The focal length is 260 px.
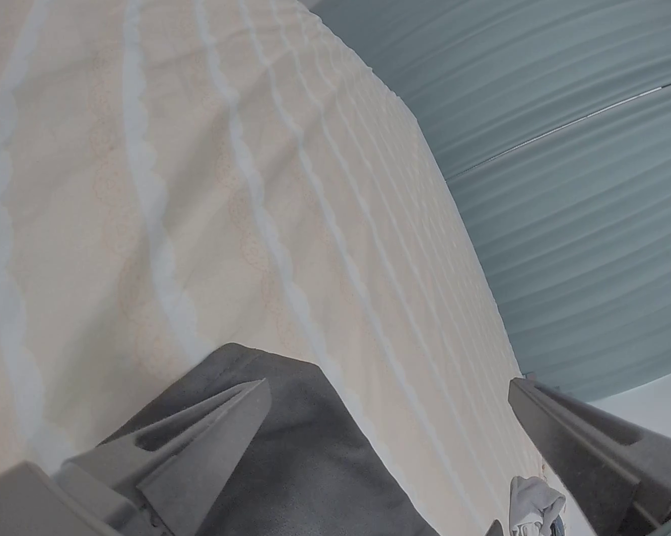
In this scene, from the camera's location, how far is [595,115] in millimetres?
806

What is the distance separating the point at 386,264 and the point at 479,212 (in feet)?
4.124

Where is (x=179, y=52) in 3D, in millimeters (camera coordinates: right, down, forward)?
(-129, -161, 154)

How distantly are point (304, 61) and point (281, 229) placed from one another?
0.981ft

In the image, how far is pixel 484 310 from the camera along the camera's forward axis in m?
0.734

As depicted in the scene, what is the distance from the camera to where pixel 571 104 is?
2.845 ft

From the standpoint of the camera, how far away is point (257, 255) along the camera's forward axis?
0.555ft

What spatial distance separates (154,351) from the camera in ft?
0.345

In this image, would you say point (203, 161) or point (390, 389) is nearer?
point (203, 161)

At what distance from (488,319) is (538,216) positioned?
836 millimetres

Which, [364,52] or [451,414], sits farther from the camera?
[364,52]

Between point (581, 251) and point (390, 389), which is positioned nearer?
point (390, 389)

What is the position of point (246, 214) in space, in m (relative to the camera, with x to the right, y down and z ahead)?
(-0.060, -0.035, 0.171)

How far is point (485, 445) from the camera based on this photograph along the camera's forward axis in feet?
1.166

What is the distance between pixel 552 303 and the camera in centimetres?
116.5

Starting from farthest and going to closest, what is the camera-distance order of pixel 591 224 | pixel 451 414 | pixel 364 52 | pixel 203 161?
1. pixel 364 52
2. pixel 591 224
3. pixel 451 414
4. pixel 203 161

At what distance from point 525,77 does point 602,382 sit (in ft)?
6.503

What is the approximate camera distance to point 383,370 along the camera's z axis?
0.226m

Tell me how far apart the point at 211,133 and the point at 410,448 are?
12.00 inches

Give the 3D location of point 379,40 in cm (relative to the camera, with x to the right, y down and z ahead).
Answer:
(22.3, -149.6, 134.8)

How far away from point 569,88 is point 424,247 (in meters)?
1.452

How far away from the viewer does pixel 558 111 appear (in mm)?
921

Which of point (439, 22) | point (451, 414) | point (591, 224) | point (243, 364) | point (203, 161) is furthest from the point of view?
point (439, 22)
